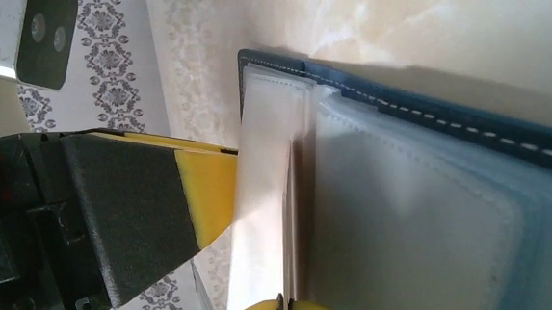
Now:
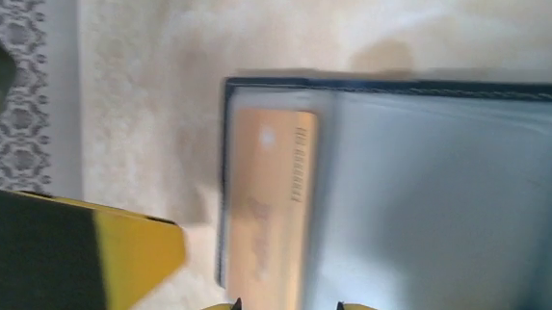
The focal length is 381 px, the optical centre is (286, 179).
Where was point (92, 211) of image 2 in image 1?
moved
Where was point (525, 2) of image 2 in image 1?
[402, 37]
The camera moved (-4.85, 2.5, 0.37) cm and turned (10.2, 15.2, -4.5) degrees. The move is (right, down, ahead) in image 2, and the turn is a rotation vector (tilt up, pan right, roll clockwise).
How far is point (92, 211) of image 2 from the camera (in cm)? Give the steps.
Same point in image 1: it moved, so can't triangulate
Depth ≈ 11.9 cm
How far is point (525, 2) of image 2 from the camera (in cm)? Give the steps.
Same point in image 1: (402, 37)
Lens distortion: small
With the camera's turn undone = (402, 37) rotated by (-10.2, -15.2, 4.5) degrees = (302, 120)
Shift in x = 302 − 525 = -223 px
Pixels from centre = 302 − 286 = 16 px
Depth = (focal length × move right − pixels from centre × move ahead) ÷ shift = (381 × (-4.85) − 16 × 0.37) ÷ (-223) = (-1847.85 − 5.92) ÷ (-223) = -1853.77 ÷ (-223) = 8.3 cm
